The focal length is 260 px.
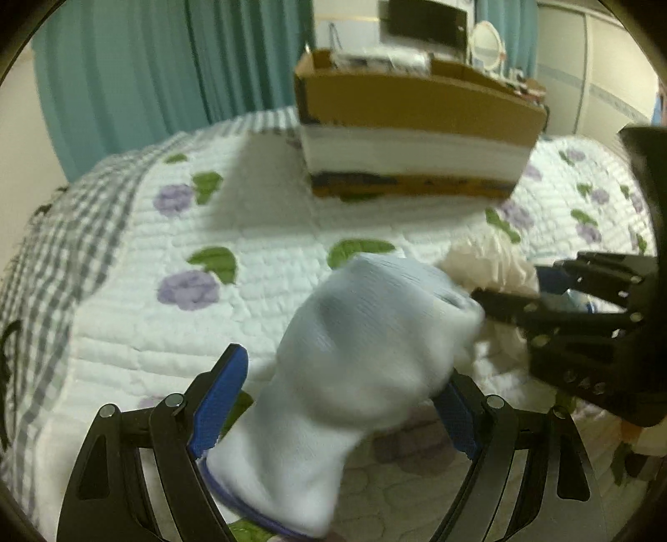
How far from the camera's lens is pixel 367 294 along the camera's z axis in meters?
0.095

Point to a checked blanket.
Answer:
(54, 234)

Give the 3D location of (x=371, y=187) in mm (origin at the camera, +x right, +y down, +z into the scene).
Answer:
(35, -80, 209)

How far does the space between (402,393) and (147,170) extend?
30.9 centimetres

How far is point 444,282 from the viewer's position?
0.354 feet

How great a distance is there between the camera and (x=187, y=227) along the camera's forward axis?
7.60 inches

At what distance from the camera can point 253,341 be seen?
0.143 m

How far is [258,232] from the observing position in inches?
7.74

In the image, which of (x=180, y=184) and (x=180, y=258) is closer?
(x=180, y=258)

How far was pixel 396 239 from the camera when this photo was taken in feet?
0.638

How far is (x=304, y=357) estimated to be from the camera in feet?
0.299

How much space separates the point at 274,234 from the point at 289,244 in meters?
0.017

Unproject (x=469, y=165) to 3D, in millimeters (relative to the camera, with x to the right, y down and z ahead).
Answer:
(120, -100, 184)

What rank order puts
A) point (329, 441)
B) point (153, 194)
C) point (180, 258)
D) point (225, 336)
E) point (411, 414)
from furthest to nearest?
point (153, 194), point (180, 258), point (225, 336), point (411, 414), point (329, 441)

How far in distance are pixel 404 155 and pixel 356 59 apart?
86 mm

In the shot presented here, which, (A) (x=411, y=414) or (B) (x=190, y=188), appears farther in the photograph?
(B) (x=190, y=188)

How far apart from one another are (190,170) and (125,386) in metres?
0.214

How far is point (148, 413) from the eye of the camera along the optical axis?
6.3cm
